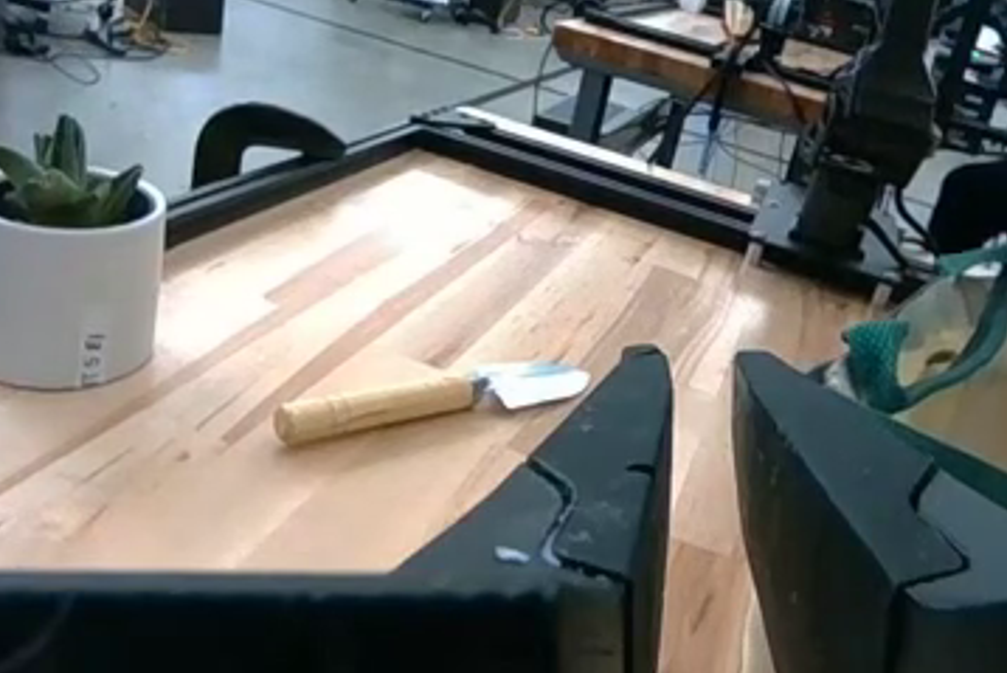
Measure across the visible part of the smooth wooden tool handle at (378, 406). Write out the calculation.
True span ≈ 9.4 cm
Endpoints: (278, 426), (474, 387)
Span in the image = sqrt((474 - 278)^2 + (426 - 387)^2) = 200 px
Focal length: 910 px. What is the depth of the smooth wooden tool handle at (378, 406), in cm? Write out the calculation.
Depth = focal length * true span / span in the image = 910 * 9.4 / 200 = 42.8 cm
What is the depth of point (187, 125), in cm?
366.9
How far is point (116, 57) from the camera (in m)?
4.265
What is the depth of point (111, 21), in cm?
431.2
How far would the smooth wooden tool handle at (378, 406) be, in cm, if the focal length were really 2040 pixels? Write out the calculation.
Depth = focal length * true span / span in the image = 2040 * 9.4 / 200 = 95.9 cm
